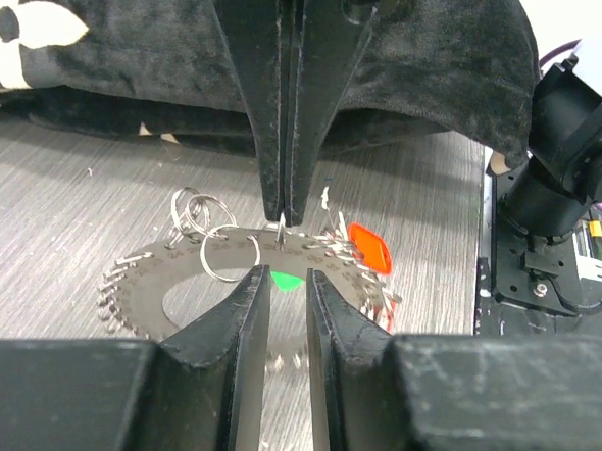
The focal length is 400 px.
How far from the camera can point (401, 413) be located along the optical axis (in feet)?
0.120

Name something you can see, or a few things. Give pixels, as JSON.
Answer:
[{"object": "ring", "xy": [203, 250]}, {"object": "keyring", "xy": [228, 254]}]

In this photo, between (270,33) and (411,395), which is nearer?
(411,395)

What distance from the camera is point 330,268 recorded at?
165 mm

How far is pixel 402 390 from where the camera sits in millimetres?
36

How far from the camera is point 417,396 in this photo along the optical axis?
0.108ft

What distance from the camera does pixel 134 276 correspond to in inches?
6.50

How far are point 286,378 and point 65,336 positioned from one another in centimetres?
17.3

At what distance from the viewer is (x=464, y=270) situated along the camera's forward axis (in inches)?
14.04

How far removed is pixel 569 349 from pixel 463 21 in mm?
304

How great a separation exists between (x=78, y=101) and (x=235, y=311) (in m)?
0.386

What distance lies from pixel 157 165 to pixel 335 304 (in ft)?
1.208

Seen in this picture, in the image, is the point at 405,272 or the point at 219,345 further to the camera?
the point at 405,272

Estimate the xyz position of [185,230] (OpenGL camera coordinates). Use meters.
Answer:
(-0.045, -0.002, -0.156)

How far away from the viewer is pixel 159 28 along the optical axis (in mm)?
325

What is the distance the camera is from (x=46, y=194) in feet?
1.281

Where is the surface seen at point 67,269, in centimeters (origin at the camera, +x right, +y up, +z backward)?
(-20.1, -3.8, -33.8)
